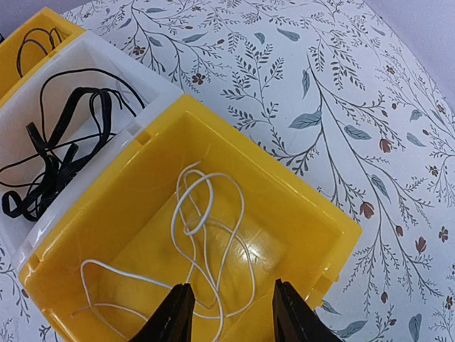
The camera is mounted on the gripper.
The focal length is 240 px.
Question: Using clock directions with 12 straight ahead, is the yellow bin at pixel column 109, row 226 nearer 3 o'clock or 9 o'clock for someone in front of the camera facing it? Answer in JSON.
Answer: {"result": "3 o'clock"}

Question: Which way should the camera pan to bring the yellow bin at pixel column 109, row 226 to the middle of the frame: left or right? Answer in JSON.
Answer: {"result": "left"}

